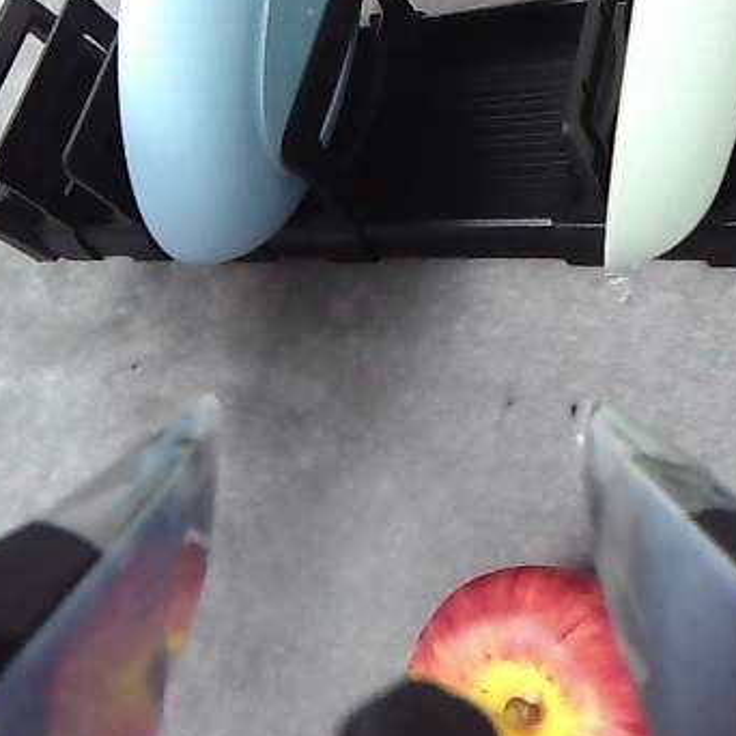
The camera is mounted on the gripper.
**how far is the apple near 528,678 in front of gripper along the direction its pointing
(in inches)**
2.7 inches

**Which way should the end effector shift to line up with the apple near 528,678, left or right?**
right

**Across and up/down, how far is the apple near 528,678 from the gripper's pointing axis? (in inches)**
right by 1.2 inches, then down by 4.4 inches

